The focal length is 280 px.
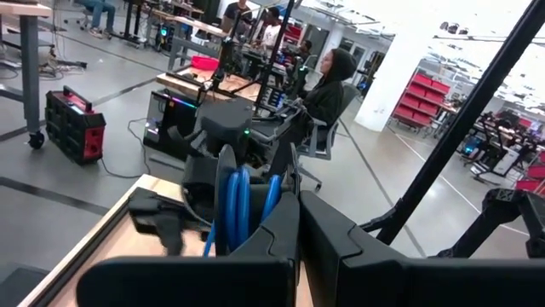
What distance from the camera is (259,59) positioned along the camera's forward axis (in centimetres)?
315.1

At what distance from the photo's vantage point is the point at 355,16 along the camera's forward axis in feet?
16.972

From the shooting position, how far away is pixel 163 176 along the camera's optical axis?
231.2 cm

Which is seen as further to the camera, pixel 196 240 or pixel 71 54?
pixel 71 54

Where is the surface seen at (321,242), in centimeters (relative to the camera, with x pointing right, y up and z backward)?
(1.3, -2.3, -7.4)

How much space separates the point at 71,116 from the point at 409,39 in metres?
5.189

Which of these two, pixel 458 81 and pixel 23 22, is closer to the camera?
pixel 23 22

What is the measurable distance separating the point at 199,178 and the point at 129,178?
209.8 cm

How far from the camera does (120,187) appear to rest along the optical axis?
79.45 inches

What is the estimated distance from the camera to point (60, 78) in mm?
3208

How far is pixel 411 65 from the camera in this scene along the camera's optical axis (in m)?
5.032

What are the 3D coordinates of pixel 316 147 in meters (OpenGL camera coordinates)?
(0.388, 0.080, -2.545)

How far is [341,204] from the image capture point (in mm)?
2896

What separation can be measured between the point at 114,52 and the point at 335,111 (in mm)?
4387

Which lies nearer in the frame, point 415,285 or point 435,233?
point 415,285

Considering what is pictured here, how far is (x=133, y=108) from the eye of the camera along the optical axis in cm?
318.9

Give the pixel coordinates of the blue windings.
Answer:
(237, 209)

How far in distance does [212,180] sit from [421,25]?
5.682 metres
